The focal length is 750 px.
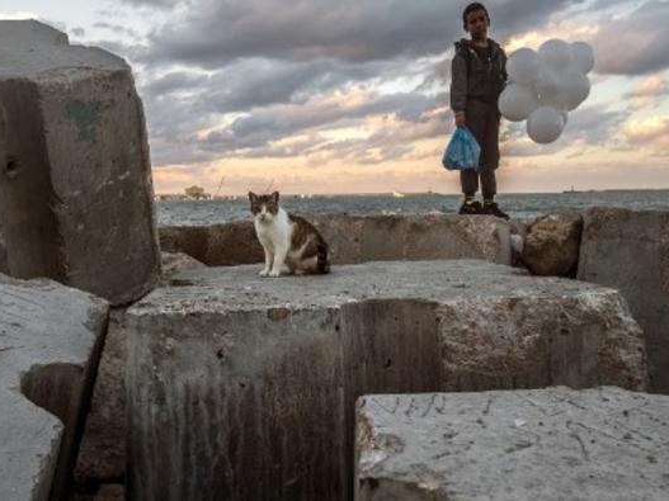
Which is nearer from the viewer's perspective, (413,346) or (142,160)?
(413,346)

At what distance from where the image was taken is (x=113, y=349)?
428 centimetres

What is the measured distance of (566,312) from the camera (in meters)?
3.29

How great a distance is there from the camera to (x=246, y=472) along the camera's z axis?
299cm

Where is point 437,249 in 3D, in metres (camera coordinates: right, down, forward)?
(0.86, -0.01, 6.36)

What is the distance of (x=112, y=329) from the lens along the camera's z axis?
4432mm

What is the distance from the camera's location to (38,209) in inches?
165

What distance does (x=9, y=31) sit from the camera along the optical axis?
5.08 metres

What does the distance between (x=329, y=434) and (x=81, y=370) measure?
1011mm

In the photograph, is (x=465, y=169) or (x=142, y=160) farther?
(x=465, y=169)

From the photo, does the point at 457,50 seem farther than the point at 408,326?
Yes

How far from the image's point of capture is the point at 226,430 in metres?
2.97

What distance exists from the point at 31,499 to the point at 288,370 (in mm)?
1195

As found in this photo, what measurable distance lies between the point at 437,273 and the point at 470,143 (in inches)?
132

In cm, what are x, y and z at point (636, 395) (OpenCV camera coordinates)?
(102, 49, 258)

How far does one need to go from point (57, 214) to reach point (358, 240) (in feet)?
9.93

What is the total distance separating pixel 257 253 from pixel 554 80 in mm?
3400

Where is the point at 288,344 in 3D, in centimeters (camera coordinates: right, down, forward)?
(-18, 38, 301)

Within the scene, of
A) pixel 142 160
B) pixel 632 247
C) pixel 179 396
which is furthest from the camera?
pixel 632 247

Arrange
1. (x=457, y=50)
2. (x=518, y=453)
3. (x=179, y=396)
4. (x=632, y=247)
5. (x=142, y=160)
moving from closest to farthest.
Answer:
(x=518, y=453)
(x=179, y=396)
(x=142, y=160)
(x=632, y=247)
(x=457, y=50)

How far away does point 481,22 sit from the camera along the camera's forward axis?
755 centimetres

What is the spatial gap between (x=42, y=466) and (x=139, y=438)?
82 cm

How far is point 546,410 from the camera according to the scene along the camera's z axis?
2.37m
